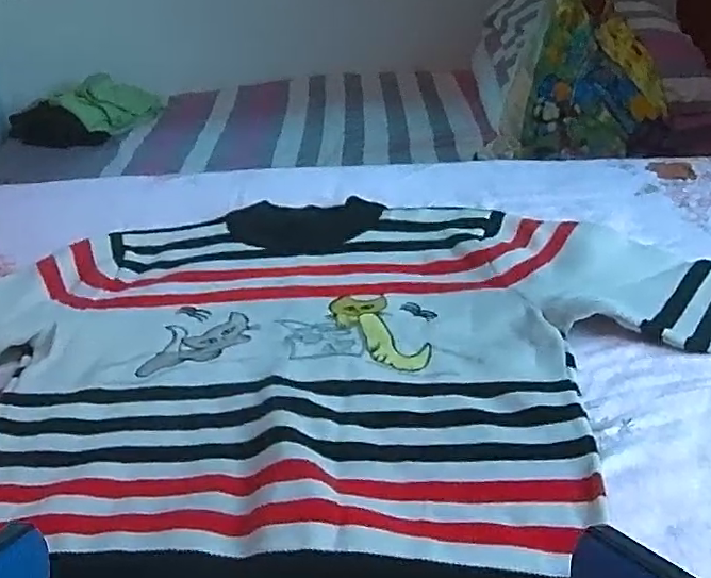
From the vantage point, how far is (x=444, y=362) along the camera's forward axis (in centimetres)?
58.2

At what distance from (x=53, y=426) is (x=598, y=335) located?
41.9 centimetres

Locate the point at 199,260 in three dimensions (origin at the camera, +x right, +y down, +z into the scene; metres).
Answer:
(-0.146, -0.028, 0.734)

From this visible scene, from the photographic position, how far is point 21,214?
2.901 feet

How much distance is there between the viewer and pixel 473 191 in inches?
33.78

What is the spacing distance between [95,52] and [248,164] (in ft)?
2.761

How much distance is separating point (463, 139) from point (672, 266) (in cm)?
108.9

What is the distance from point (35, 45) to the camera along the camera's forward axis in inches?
84.13

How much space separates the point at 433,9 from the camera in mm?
2155

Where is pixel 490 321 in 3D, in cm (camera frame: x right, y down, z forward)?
(10.7, 2.6, 62.1)

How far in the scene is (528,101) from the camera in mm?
1659

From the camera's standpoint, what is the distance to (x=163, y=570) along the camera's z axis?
1.361 ft

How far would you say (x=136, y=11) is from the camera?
2116 mm

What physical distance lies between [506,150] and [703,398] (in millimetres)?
1163

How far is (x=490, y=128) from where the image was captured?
1.777 meters

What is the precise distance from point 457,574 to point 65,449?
0.278 meters

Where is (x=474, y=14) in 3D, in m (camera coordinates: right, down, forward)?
(0.348, -0.791, 2.163)

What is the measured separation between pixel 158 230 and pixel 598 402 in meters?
0.482
